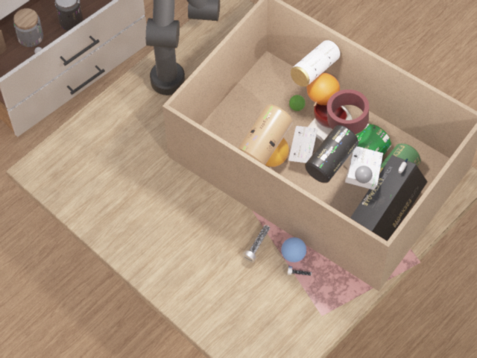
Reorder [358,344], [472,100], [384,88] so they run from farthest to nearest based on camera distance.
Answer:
1. [472,100]
2. [358,344]
3. [384,88]

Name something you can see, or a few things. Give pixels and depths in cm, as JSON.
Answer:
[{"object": "jar", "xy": [266, 133], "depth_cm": 270.7}, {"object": "box", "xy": [390, 198], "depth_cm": 264.7}]

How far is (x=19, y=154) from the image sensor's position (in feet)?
12.401

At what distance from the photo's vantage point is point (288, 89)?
116.34 inches

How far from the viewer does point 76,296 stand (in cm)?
353.0

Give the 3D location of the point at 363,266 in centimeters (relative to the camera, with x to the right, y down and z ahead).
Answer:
(27.6, 19.3, 263.7)

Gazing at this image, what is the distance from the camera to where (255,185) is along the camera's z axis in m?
2.677

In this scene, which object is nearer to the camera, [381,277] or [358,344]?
[381,277]

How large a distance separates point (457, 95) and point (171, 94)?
4.195ft

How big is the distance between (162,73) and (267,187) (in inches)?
17.78

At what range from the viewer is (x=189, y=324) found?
8.679 ft

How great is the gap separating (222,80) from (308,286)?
1.792 feet

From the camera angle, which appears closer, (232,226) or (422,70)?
(232,226)

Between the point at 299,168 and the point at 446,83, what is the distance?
1219 mm

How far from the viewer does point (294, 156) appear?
2.805 m

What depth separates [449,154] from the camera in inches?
111.89

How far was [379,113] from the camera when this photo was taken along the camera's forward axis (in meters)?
2.900

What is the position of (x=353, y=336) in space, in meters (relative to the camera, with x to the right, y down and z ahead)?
(0.333, 0.456, 3.457)
